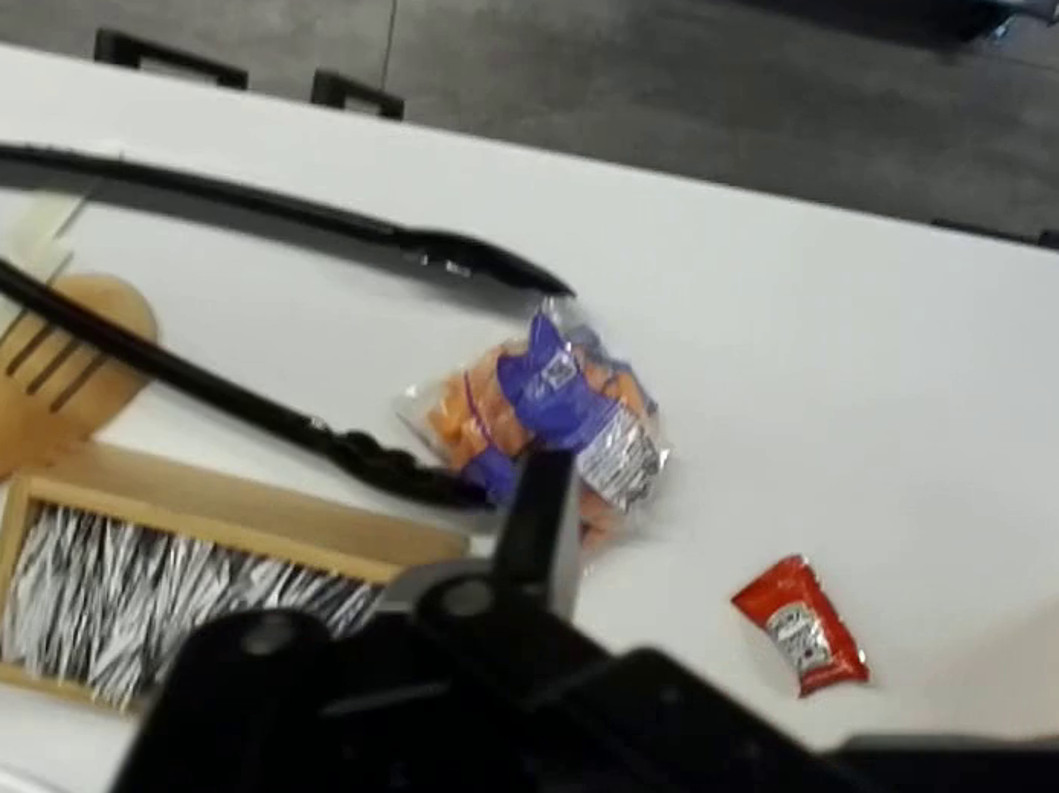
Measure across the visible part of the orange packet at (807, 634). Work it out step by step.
Physical span ≈ 6.3 cm
Edges: (762, 573), (844, 682)
Apparent span = √((844 − 762)² + (682 − 573)²) = 136 px
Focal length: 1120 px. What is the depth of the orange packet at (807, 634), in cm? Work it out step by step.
Distance from the camera = focal length × physical span / apparent span = 1120 × 6.3 / 136 = 51.9 cm
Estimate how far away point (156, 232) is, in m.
0.48
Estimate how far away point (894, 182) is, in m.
1.42
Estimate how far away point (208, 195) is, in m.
0.47
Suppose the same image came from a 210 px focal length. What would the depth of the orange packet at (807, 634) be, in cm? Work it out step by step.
Distance from the camera = focal length × physical span / apparent span = 210 × 6.3 / 136 = 9.7 cm
